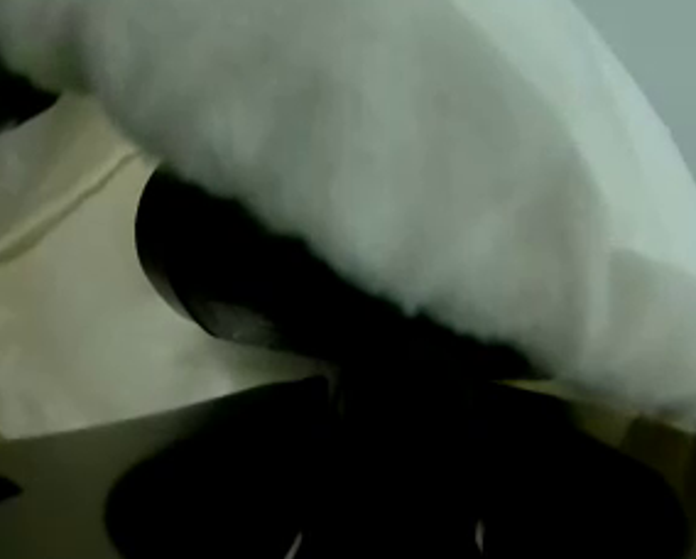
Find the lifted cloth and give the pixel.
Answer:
[341, 94]

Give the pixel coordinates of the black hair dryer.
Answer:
[216,263]

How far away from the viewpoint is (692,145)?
0.397m

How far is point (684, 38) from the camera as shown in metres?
0.274

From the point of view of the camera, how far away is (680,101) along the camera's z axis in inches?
13.61

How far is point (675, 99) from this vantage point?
0.344 metres
